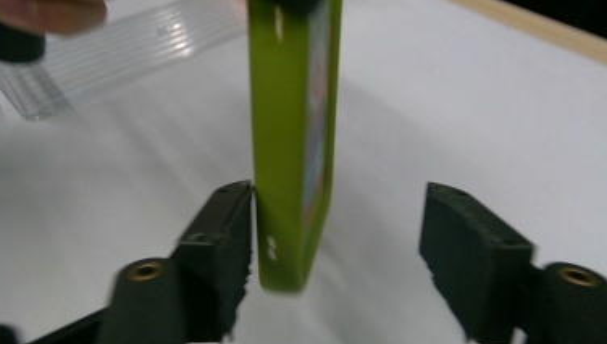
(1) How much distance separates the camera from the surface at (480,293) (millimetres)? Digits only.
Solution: 73
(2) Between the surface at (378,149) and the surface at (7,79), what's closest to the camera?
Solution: surface at (378,149)
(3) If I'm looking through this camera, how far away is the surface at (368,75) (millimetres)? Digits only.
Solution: 280
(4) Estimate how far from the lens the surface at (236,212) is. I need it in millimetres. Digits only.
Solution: 84
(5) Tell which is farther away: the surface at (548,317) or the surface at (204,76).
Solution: surface at (204,76)
